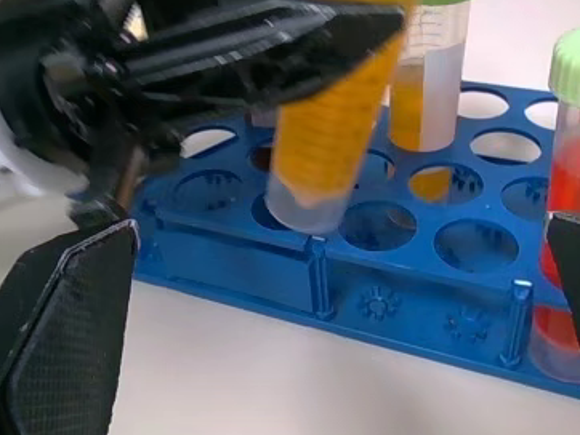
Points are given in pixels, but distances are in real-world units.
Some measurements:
how far apart pixel (276, 341) and pixel (353, 21) 0.131 m
Say how far pixel (82, 114) is from pixel (42, 311). 0.102 m
What distance is pixel (82, 114) from the camera at? 0.162 m
For the log: distance between pixel (276, 245) and pixel (277, 75)? 0.082 m
How far does the camera sit from pixel (277, 75)? 0.152 m
In this image, which is closer: pixel (276, 245) or pixel (183, 32)? Pixel (183, 32)
